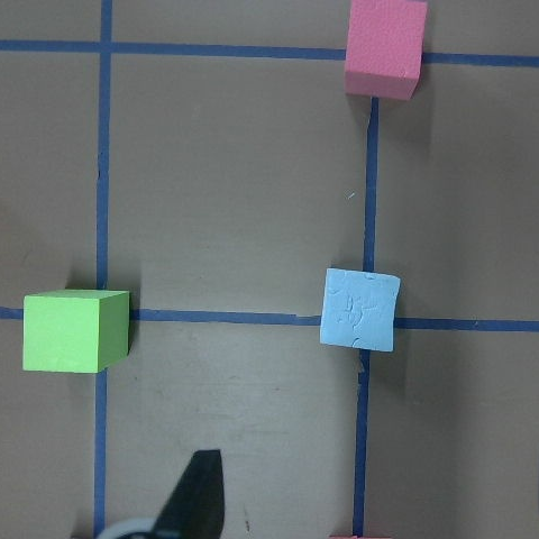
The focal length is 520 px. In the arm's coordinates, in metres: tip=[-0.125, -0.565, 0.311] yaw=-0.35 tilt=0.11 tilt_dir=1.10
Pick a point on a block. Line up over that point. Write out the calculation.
Block: at (73, 328)
Going straight down, the gripper lands at: (351, 343)
Gap right in the picture ≈ -0.221 m
Gap up in the picture ≈ 0.016 m
Picture right, in the arm's axes = (cos(yaw), sin(yaw)) = (cos(-0.35), sin(-0.35)) = (0.939, -0.343)
Picture up, in the arm's axes = (-sin(yaw), cos(yaw)) = (0.343, 0.939)
Move = gap right × picture right + gap up × picture up = -0.221 × (0.939, -0.343) + 0.016 × (0.343, 0.939) = (-0.202, 0.091) m
Target = tip + move = (-0.125, -0.565) + (-0.202, 0.091) = (-0.327, -0.474) m
Length of the move = √((-0.202)² + 0.091²) = 0.222 m
Lined up before moving (within 0.02 m)? 0.222 ≥ 0.02, so no
